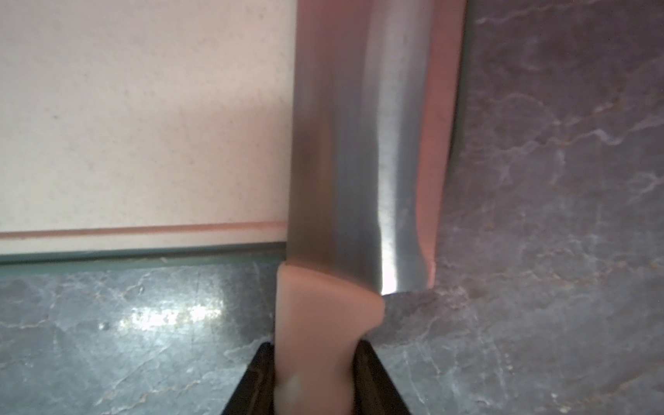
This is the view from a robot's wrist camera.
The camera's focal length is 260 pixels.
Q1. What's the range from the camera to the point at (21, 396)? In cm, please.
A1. 8.6 centimeters.

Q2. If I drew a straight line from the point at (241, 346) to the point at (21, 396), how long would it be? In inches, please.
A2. 3.2 inches.

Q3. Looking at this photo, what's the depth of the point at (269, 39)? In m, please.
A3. 0.078 meters.

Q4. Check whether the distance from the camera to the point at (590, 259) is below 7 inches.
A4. Yes.

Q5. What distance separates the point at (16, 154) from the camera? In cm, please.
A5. 7.1 centimeters.

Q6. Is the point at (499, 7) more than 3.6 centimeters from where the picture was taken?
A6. Yes.

